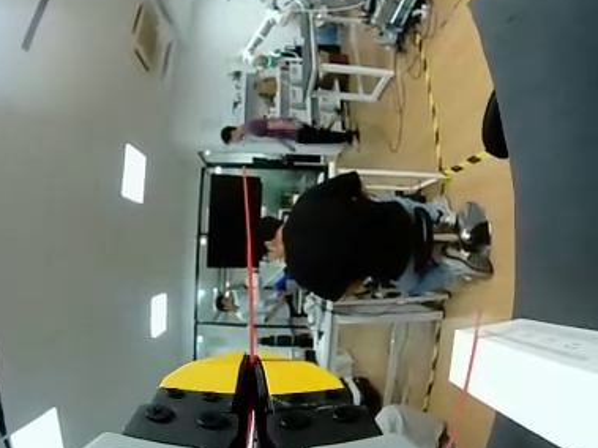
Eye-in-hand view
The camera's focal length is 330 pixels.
Prompt: If I drew a straight line from the surface at (117,81) to the surface at (73,229), how long would it be? (Unit: m) Round it. Number only.
Response: 1.6

Prompt: If I drew a straight line from the surface at (7,190) to the surface at (461,278), how long would it be? (Unit: m) Round it. Number only.
Response: 2.7

Prompt: If I drew a straight line from the surface at (235,59) to the surface at (232,330), how long would it be? (Unit: m) Round it. Number only.
Response: 4.5

Prompt: From the camera's viewpoint, is the surface at (461,278) closer in than the surface at (232,330)?
Response: yes

